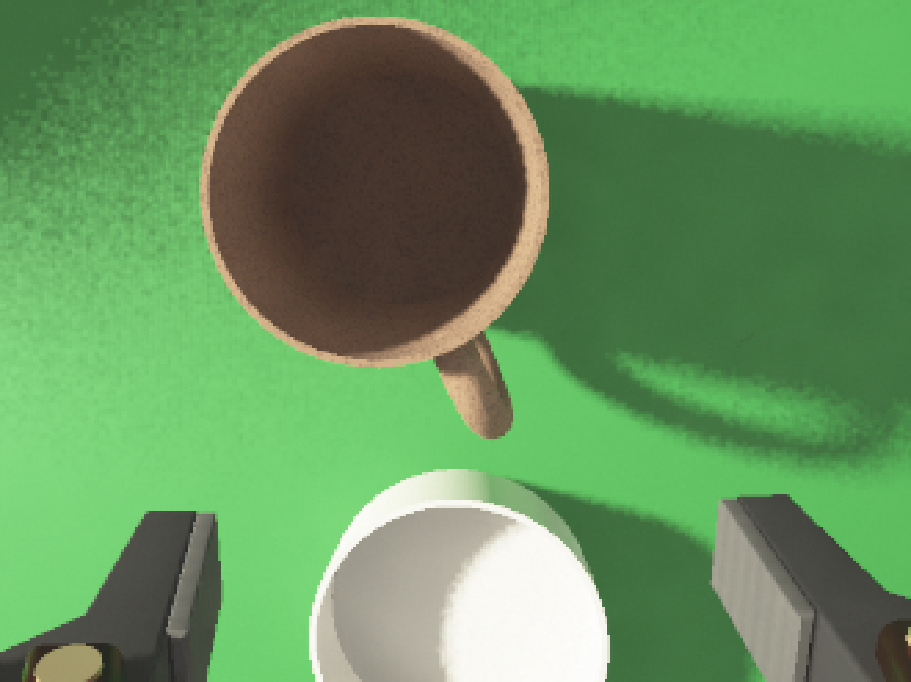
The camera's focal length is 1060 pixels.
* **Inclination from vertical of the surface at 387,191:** 90°
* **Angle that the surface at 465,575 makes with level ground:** 0°
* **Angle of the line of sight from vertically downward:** 9°
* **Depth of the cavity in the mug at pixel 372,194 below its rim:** 88 mm
